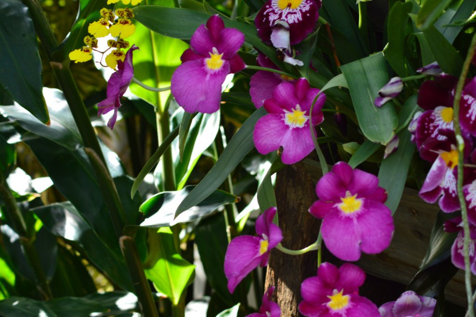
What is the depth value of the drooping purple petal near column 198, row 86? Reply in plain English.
The depth of the drooping purple petal near column 198, row 86 is 0.723 m.

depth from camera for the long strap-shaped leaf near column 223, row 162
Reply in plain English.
The long strap-shaped leaf near column 223, row 162 lies at roughly 0.772 m from the camera.

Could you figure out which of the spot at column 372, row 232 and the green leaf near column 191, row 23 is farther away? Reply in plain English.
Comparing how far the spot at column 372, row 232 and the green leaf near column 191, row 23 are from the camera, the farther is the green leaf near column 191, row 23.

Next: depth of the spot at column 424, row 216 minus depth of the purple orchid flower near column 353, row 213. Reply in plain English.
The spot at column 424, row 216 is more remote from the camera than the purple orchid flower near column 353, row 213 by 0.125 m.

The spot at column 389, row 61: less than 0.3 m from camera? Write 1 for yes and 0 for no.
0

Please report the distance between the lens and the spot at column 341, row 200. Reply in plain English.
The spot at column 341, row 200 has a depth from the camera of 0.670 m.

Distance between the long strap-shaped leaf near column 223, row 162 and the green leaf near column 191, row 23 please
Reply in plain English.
The actual distance between the long strap-shaped leaf near column 223, row 162 and the green leaf near column 191, row 23 is close to 0.144 m.

